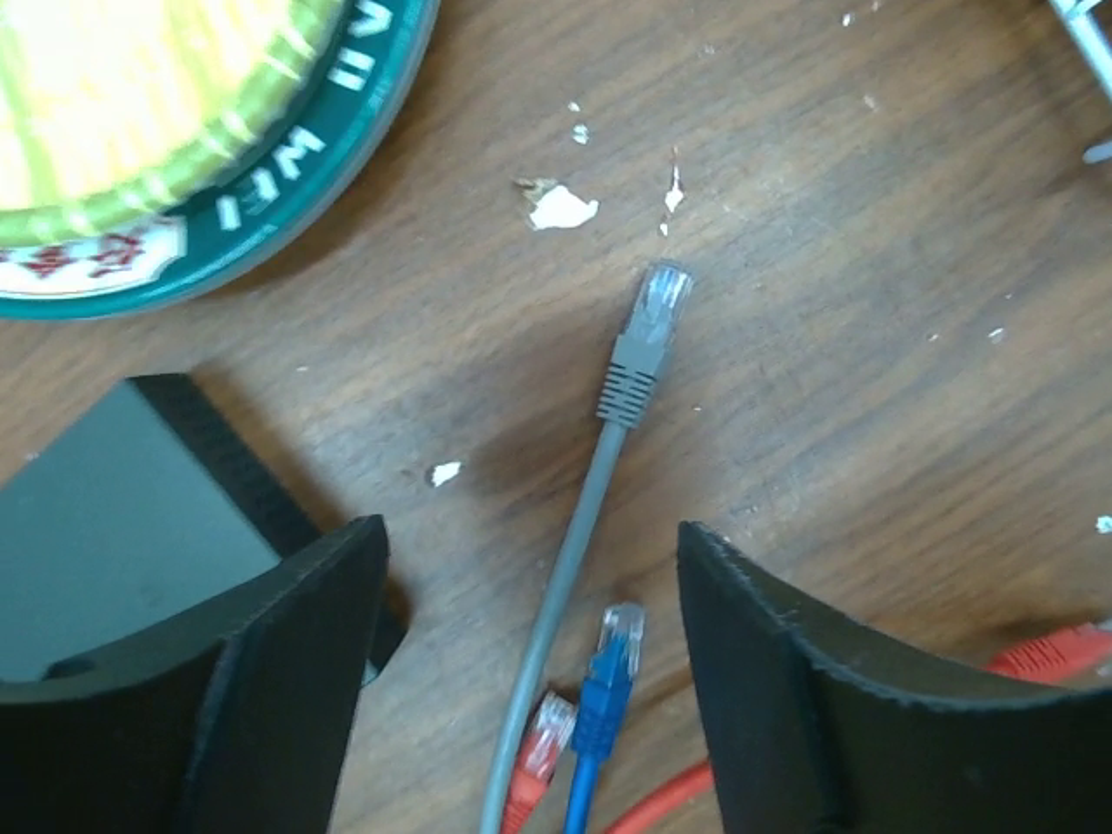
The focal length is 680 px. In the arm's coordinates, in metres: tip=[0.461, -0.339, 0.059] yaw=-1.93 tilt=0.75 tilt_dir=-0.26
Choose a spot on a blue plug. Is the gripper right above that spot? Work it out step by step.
Blue plug: at (608, 642)
Spot straight below the gripper: (550, 494)
Offset right in the picture ≈ 0.017 m
Offset up in the picture ≈ -0.040 m
Picture right, in the arm's axes = (cos(yaw), sin(yaw)) = (cos(-1.93), sin(-1.93)) = (-0.352, -0.936)
Picture up, in the arm's axes = (-sin(yaw), cos(yaw)) = (0.936, -0.352)
Move = offset right * picture right + offset up * picture up = 0.017 * (-0.352, -0.936) + (-0.040) * (0.936, -0.352) = (-0.043, -0.002) m
New position = tip + move = (0.461, -0.339) + (-0.043, -0.002) = (0.418, -0.341) m
Length of the move = sqrt((-0.043)^2 + (-0.002)^2) = 0.043 m
Lined up (within 0.02 m)? 0.043 >= 0.02, so no
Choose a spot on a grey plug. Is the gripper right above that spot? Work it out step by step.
Grey plug: at (659, 299)
Spot straight below the gripper: (550, 494)
Offset right in the picture ≈ 0.029 m
Offset up in the picture ≈ 0.054 m
Picture right, in the arm's axes = (cos(yaw), sin(yaw)) = (cos(-1.93), sin(-1.93)) = (-0.352, -0.936)
Picture up, in the arm's axes = (-sin(yaw), cos(yaw)) = (0.936, -0.352)
Move = offset right * picture right + offset up * picture up = 0.029 * (-0.352, -0.936) + 0.054 * (0.936, -0.352) = (0.040, -0.046) m
New position = tip + move = (0.461, -0.339) + (0.040, -0.046) = (0.501, -0.385) m
Length of the move = sqrt(0.040^2 + (-0.046)^2) = 0.061 m
Lined up (within 0.02 m)? 0.061 >= 0.02, so no
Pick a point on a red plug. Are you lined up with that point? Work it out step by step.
Red plug: at (548, 730)
Spot straight below the gripper: (550, 494)
Offset right in the picture ≈ 0.000 m
Offset up in the picture ≈ -0.069 m
Picture right, in the arm's axes = (cos(yaw), sin(yaw)) = (cos(-1.93), sin(-1.93)) = (-0.352, -0.936)
Picture up, in the arm's axes = (-sin(yaw), cos(yaw)) = (0.936, -0.352)
Move = offset right * picture right + offset up * picture up = 0.000 * (-0.352, -0.936) + (-0.069) * (0.936, -0.352) = (-0.065, 0.024) m
New position = tip + move = (0.461, -0.339) + (-0.065, 0.024) = (0.396, -0.315) m
Length of the move = sqrt((-0.065)^2 + 0.024^2) = 0.069 m
Lined up (within 0.02 m)? 0.069 >= 0.02, so no
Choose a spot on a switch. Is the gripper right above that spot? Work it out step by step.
Switch: at (96, 522)
Spot straight below the gripper: (550, 494)
Offset right in the picture ≈ -0.116 m
Offset up in the picture ≈ -0.005 m
Picture right, in the arm's axes = (cos(yaw), sin(yaw)) = (cos(-1.93), sin(-1.93)) = (-0.352, -0.936)
Picture up, in the arm's axes = (-sin(yaw), cos(yaw)) = (0.936, -0.352)
Move = offset right * picture right + offset up * picture up = -0.116 * (-0.352, -0.936) + (-0.005) * (0.936, -0.352) = (0.036, 0.110) m
New position = tip + move = (0.461, -0.339) + (0.036, 0.110) = (0.497, -0.229) m
Length of the move = sqrt(0.036^2 + 0.110^2) = 0.116 m
Lined up (within 0.02 m)? 0.116 >= 0.02, so no
